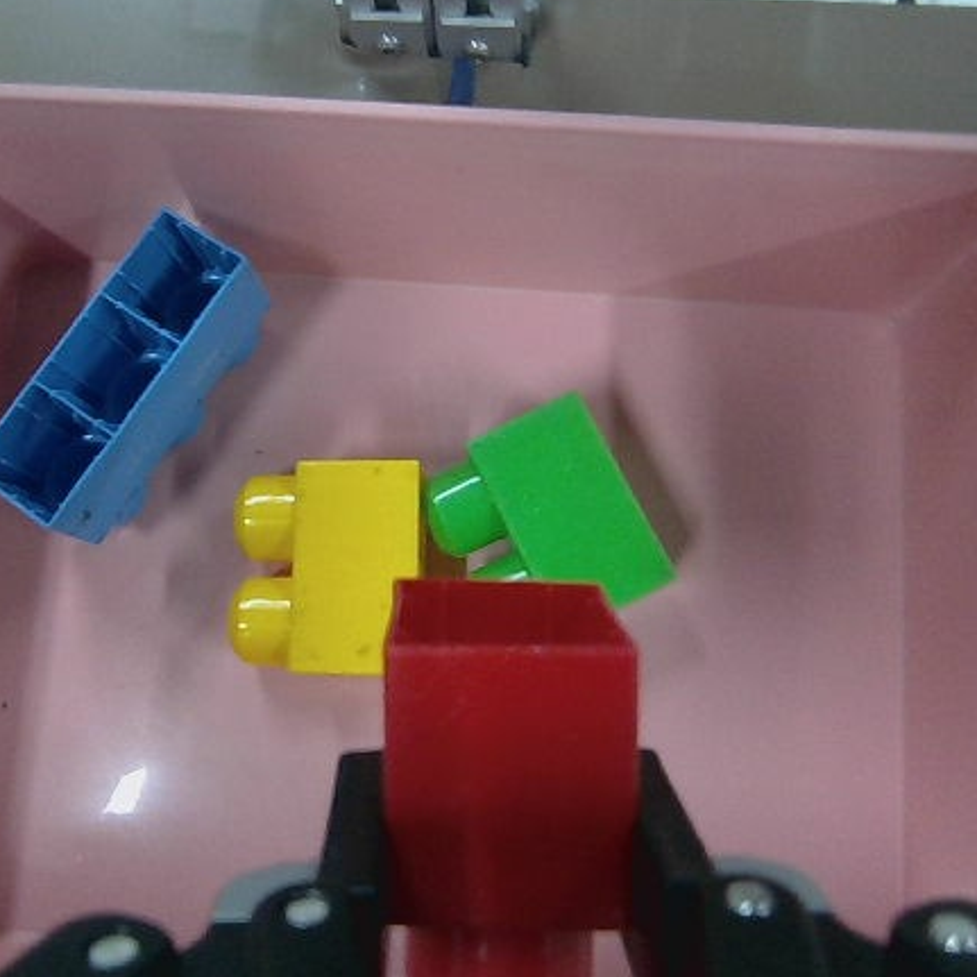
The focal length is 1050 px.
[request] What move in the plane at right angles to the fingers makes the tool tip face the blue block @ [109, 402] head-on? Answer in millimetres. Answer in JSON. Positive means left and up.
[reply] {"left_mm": 110, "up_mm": 49}
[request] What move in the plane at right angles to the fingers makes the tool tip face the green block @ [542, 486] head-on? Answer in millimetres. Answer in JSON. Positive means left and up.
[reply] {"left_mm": -24, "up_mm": 26}
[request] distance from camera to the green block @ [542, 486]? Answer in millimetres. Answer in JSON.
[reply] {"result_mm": 312}
